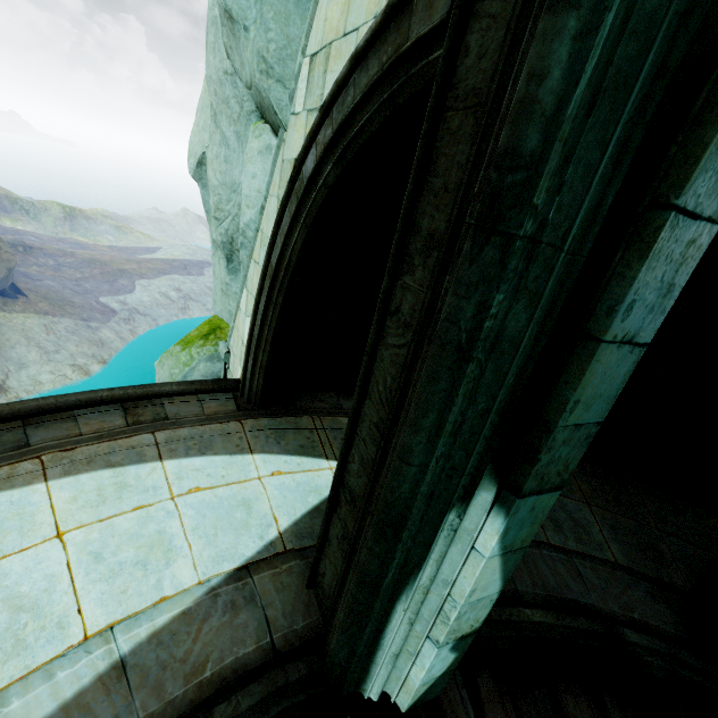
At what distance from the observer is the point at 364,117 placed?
2.49 meters

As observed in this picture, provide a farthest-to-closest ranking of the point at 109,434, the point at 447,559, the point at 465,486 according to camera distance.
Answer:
the point at 109,434 > the point at 447,559 > the point at 465,486

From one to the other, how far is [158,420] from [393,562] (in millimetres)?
3595

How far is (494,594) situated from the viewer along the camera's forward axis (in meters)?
2.09

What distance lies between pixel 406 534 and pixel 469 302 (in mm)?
1200

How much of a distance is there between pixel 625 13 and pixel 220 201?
6.12m

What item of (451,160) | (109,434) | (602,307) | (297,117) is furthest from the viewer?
(109,434)

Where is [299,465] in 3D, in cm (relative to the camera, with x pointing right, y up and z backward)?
(-70, -124, -423)

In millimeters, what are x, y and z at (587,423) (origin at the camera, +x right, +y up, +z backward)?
(995, -280, -1585)

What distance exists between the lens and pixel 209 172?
618 cm

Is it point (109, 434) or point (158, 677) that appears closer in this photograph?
point (158, 677)

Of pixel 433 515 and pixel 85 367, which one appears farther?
pixel 85 367

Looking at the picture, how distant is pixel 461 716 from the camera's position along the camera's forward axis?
9.40 ft

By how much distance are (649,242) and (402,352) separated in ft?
3.44

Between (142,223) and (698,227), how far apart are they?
9418 cm

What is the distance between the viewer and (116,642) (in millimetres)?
2355

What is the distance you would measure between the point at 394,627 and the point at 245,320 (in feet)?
13.7

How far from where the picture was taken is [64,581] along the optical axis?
260 centimetres

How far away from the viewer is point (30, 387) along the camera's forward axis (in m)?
26.5

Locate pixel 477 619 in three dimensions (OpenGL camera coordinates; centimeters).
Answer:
(71, -155, -216)

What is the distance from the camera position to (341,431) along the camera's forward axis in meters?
5.02

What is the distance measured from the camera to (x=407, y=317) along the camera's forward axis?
184 centimetres

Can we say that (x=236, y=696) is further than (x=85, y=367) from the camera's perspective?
No
